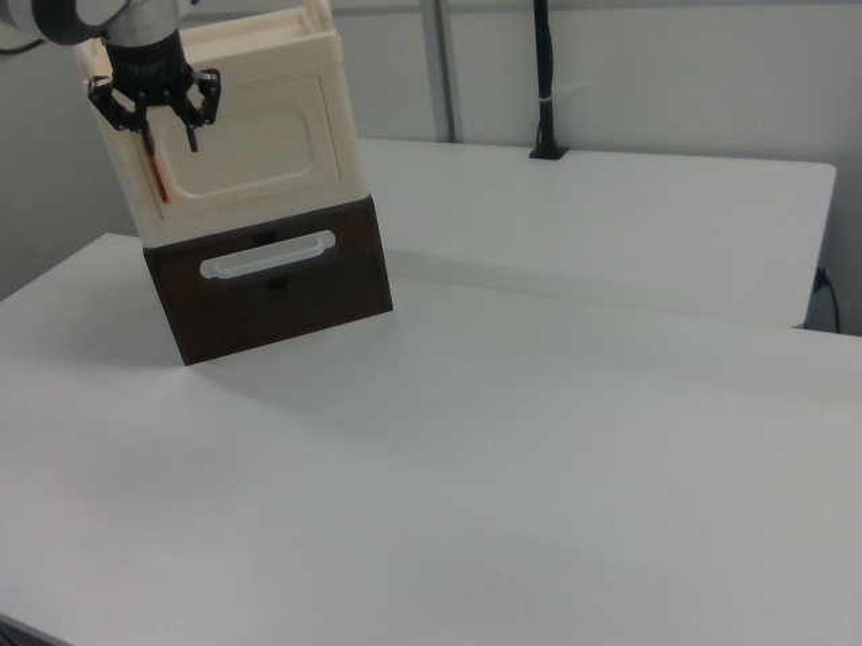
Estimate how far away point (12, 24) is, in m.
0.687
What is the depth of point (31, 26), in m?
0.671
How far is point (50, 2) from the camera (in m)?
0.654
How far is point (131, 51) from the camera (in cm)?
81.0
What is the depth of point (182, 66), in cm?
85.9
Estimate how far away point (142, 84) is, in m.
0.842
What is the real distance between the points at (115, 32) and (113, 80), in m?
0.105
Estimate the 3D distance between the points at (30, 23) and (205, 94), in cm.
24.3
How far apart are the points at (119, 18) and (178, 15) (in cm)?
6.4
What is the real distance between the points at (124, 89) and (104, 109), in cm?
3.7
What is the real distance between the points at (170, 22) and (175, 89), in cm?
9.9
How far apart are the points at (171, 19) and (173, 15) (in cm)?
0.4
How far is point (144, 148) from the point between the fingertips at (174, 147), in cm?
3.4
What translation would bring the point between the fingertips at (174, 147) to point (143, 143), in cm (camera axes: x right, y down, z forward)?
-2.9, 0.0, -2.3
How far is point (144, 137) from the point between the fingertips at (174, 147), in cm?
4.2
